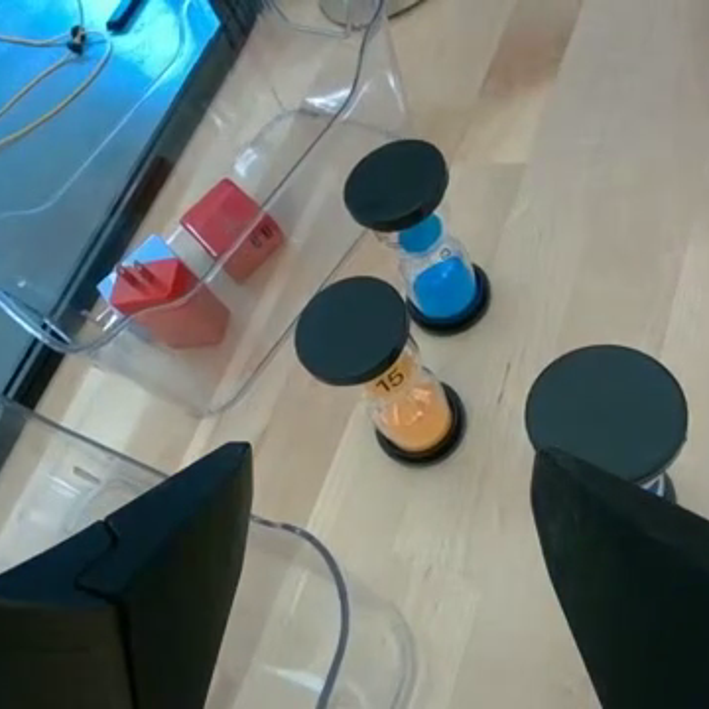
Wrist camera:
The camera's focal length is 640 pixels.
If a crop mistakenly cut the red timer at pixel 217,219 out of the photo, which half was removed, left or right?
left
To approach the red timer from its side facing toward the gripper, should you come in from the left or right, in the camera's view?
right
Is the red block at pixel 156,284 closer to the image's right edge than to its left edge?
no
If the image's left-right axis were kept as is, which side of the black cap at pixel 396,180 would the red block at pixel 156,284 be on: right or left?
left
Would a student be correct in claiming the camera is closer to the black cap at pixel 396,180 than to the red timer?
yes
